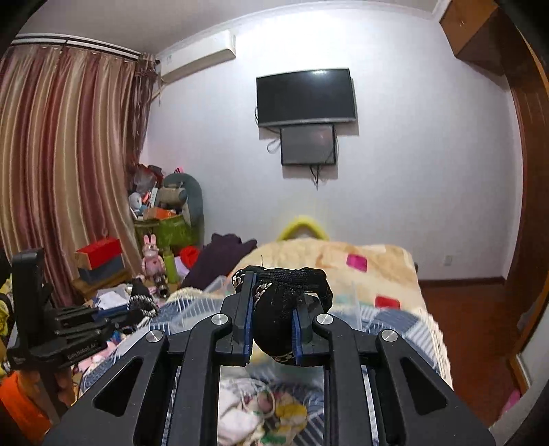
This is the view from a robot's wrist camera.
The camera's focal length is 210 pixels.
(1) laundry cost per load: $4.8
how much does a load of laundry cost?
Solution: $4.8 per load
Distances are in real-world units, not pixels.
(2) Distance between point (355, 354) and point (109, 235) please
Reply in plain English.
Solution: It comes to 1.98 metres.
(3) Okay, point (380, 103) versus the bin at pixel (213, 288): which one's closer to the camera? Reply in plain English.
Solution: The bin at pixel (213, 288) is the nearer one.
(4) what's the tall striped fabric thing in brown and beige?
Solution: a curtain
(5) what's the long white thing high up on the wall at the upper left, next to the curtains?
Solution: it's a wall-mounted air conditioner.
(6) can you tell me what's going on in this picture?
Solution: a black robotic gripper is holding a bunched-up dark cloth in a bedroom with a cluttered bed, striped curtains and screens on the wall.
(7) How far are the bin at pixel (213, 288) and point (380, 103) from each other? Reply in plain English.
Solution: I'd say 1.60 metres.
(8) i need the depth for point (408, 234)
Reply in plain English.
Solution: Maybe 1.37 metres.
